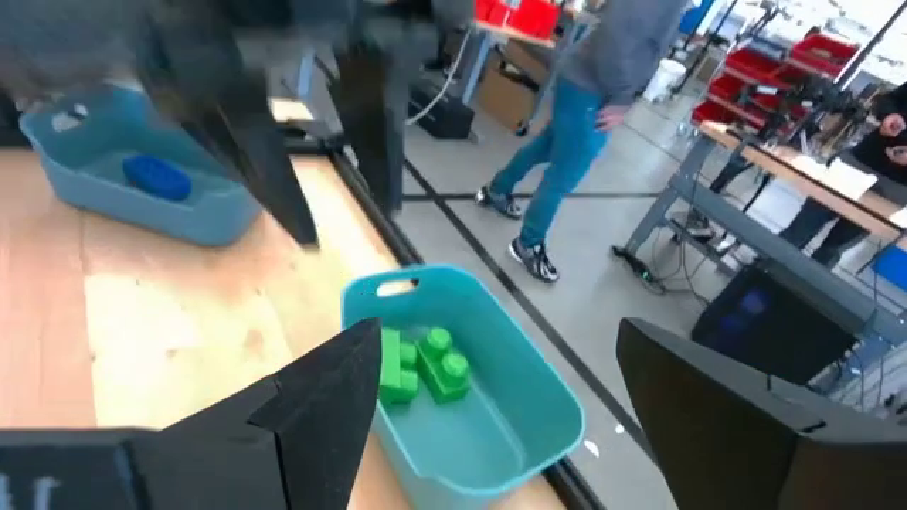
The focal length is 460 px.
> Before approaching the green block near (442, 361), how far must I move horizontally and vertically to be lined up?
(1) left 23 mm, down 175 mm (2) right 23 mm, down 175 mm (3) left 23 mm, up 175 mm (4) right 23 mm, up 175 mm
1
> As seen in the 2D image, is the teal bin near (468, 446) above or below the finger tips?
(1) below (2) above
1
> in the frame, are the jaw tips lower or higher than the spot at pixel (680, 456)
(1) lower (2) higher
2
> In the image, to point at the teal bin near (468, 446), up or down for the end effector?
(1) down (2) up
1
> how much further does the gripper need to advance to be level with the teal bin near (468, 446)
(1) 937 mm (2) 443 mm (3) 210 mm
3
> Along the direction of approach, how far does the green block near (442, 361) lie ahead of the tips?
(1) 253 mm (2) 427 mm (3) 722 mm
1
